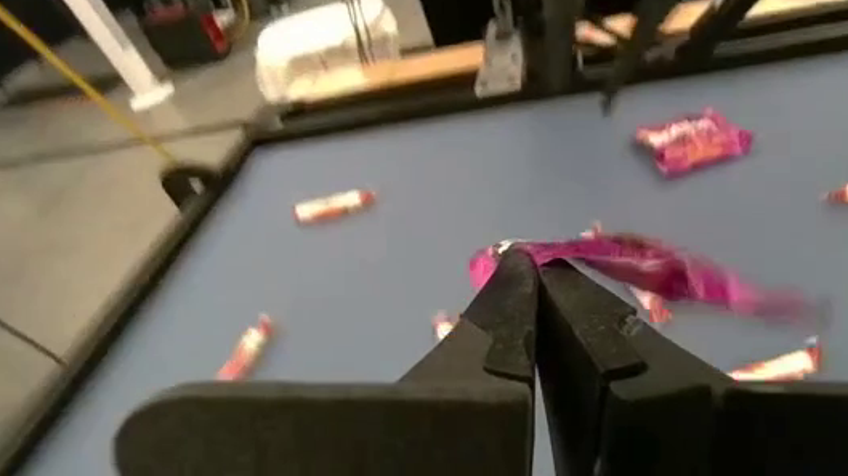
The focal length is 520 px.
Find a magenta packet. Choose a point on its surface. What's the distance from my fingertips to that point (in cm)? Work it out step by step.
Where the fingertips would meet: pixel (534, 283), depth ≈ 11.0 cm
Magenta packet: pixel (698, 140), depth ≈ 43.0 cm
Ahead = object depth − fingertip depth = 43.0 − 11.0 = 32.0 cm
Right of the fingertips ≈ 16.5 cm
Down from the fingertips ≈ -6.2 cm
Straight-line distance = √(ahead² + right² + down²) = √(32.0² + 16.5² + (-6.2)²) = 36.5 cm
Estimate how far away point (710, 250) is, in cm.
34.9
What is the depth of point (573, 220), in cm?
40.3
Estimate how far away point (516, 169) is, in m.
0.471
